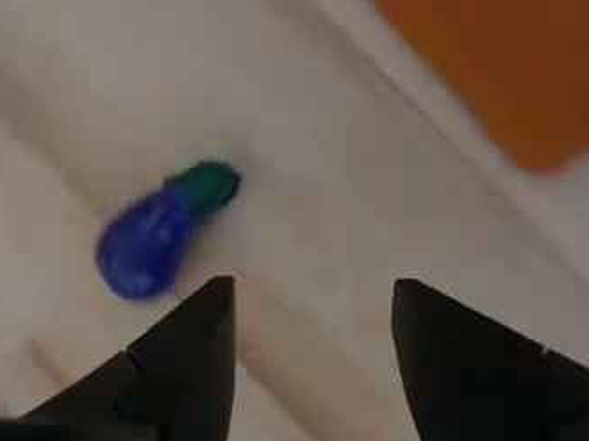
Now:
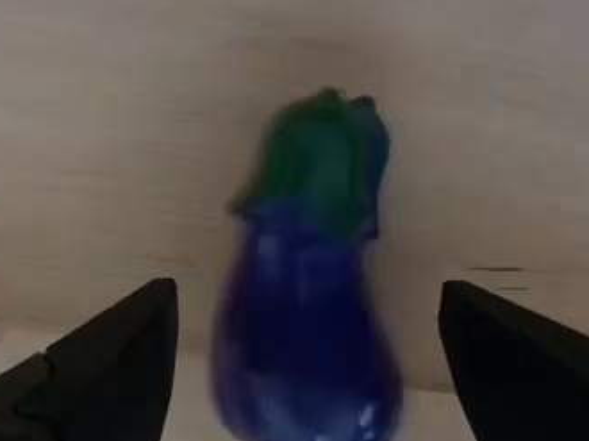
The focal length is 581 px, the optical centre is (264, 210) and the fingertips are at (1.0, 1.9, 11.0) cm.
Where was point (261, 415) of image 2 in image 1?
[112, 260]
